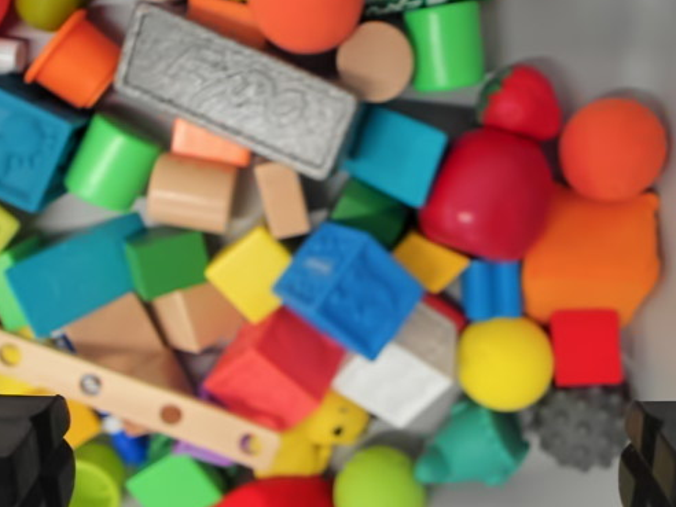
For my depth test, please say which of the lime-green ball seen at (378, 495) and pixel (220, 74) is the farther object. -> the lime-green ball seen at (378, 495)
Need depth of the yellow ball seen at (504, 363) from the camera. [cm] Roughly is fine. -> ~42 cm
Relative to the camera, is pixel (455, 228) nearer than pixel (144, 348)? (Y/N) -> Y
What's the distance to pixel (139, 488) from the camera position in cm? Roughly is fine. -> ~47 cm
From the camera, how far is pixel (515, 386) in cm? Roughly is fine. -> ~42 cm
